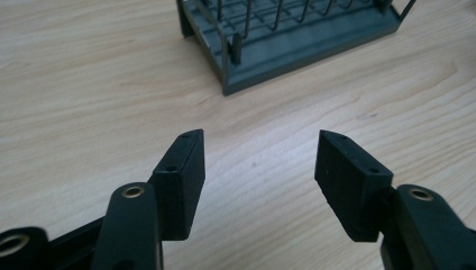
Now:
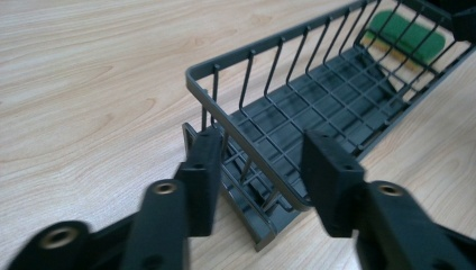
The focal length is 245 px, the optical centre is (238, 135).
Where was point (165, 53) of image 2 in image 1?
hidden
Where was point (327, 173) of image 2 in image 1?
on the gripper
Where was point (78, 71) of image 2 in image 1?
hidden
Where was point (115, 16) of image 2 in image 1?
out of view
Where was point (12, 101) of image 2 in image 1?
[143, 41]
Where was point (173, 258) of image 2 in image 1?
on the gripper
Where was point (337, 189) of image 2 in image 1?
on the gripper
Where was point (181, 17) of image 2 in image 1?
out of view
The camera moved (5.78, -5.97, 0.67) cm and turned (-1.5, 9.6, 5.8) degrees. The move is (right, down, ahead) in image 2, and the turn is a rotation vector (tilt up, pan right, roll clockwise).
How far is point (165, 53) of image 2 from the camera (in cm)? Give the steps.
Match in image 1: hidden, so can't triangulate
Estimated depth ≈ 28.2 cm
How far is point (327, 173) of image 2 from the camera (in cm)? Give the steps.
Match in image 1: it moves with the camera, so can't triangulate
Estimated depth ≈ 7.8 cm
